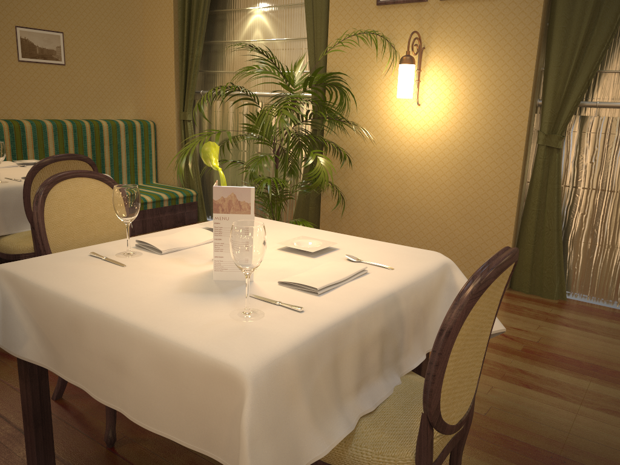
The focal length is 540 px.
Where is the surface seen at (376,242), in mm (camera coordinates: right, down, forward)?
(255, 38, 2048)

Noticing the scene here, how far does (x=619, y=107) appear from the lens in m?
3.44

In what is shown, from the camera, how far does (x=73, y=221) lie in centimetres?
219

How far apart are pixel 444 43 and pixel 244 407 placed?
347 cm

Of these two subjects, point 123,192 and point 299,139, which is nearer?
point 123,192

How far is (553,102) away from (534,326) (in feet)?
4.82

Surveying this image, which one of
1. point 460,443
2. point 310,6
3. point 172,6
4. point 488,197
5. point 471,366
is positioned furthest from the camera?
point 172,6

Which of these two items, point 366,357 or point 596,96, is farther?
point 596,96

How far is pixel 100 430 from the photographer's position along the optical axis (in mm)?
2075

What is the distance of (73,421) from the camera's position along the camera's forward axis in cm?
213

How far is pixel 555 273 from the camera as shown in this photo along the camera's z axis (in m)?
3.70

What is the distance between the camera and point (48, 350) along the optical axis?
4.86 ft

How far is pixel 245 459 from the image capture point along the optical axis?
988 mm

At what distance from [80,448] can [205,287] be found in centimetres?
97

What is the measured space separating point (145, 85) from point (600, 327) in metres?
4.87

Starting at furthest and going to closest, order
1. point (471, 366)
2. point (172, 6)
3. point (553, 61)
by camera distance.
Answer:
1. point (172, 6)
2. point (553, 61)
3. point (471, 366)

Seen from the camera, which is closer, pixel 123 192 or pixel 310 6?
pixel 123 192

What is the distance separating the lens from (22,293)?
1513 millimetres

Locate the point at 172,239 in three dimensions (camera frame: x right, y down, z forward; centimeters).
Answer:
(-49, 2, 190)

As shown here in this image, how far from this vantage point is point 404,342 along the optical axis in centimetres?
159

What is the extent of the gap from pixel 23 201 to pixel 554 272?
333cm

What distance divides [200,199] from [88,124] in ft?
4.25

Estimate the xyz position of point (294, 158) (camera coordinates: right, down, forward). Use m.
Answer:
(-0.13, -0.64, 4.67)
